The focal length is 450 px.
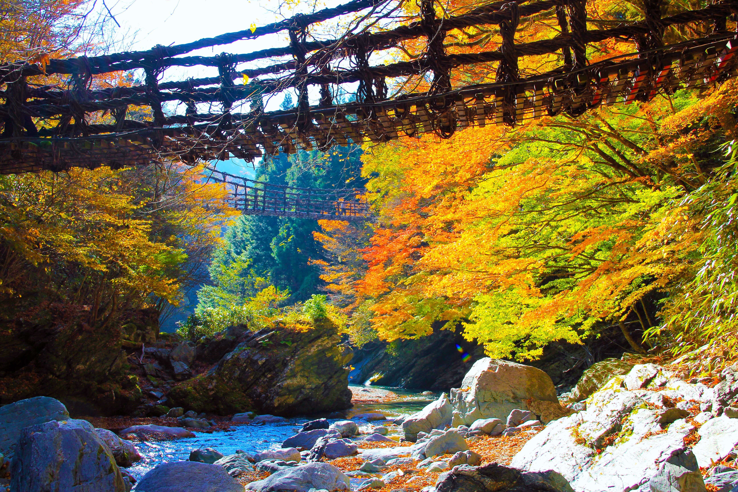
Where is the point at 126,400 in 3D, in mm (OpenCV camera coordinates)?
(-5255, 3343, 9852)

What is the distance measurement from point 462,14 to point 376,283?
11.1 m

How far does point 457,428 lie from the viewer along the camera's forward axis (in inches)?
268

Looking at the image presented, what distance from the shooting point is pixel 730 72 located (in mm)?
3396

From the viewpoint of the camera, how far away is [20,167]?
13.9 feet

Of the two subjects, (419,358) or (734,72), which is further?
(419,358)

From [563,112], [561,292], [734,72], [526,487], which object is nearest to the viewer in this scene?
[526,487]

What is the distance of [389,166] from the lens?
15516mm

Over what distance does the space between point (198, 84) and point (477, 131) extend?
3.80m

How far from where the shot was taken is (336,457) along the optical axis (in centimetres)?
618

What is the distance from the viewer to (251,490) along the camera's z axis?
4.43 meters

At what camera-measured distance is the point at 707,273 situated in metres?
4.88

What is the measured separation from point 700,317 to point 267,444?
6524 millimetres

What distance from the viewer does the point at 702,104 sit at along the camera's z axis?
4.93m

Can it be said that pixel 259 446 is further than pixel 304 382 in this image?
No

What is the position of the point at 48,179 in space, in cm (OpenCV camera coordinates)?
(-545, -113, 773)

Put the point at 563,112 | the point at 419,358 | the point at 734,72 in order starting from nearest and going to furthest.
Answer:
the point at 734,72, the point at 563,112, the point at 419,358

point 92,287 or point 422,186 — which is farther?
point 92,287

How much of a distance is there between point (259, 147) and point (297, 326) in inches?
343

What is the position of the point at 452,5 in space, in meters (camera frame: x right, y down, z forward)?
(1.10, -3.16, 5.98)

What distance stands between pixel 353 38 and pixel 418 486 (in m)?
3.96

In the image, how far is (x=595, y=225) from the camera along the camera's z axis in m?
6.88

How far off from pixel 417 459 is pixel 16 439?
462 centimetres
